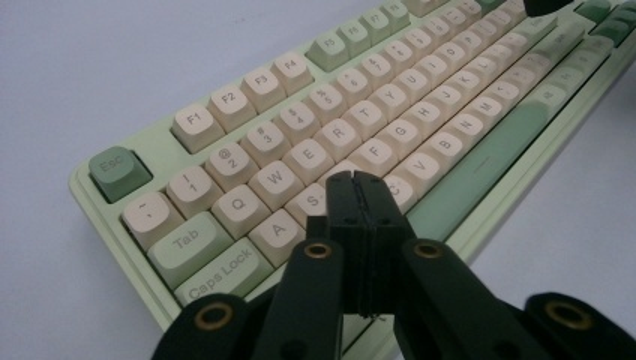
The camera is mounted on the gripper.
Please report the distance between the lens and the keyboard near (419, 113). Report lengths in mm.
Somewhere near 163 mm.
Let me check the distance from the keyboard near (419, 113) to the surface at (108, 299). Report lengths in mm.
Looks like 166 mm.
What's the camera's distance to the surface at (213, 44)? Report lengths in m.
About 0.24 m.
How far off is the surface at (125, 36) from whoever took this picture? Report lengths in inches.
Around 10 in.
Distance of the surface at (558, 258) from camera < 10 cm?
no
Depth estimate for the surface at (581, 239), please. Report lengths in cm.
It's 16 cm away.
